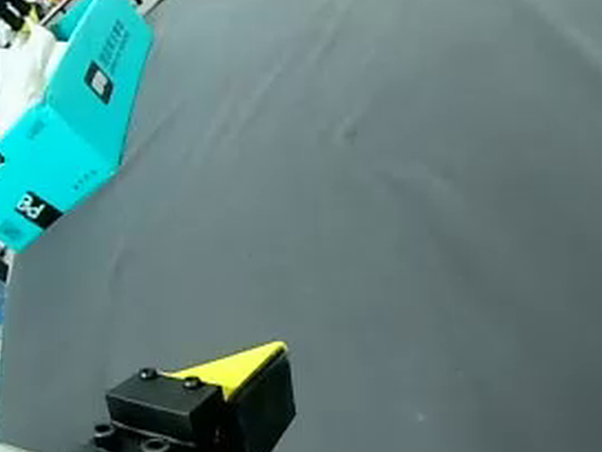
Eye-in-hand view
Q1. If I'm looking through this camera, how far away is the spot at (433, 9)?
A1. 45.0 centimetres.

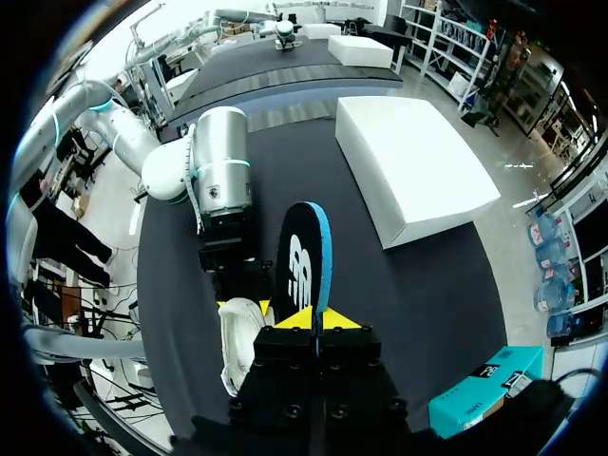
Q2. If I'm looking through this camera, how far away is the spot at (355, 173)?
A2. 47.9 centimetres.

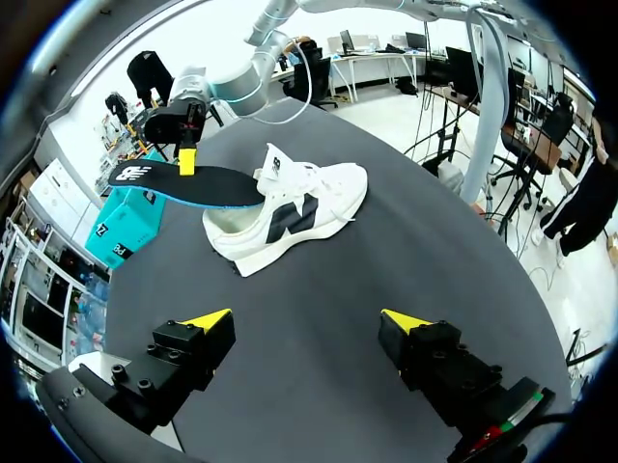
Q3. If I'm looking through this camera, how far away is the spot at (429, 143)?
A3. 157.1 centimetres.

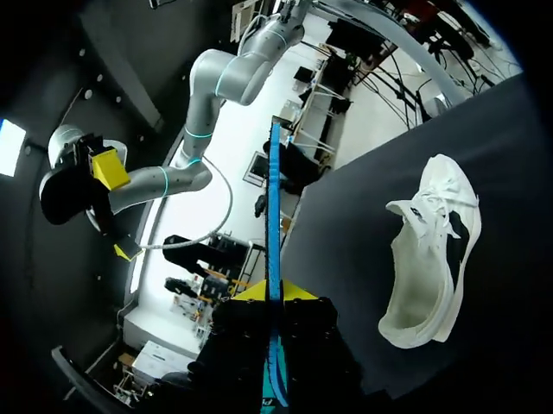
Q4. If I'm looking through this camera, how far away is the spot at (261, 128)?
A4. 338.2 centimetres.

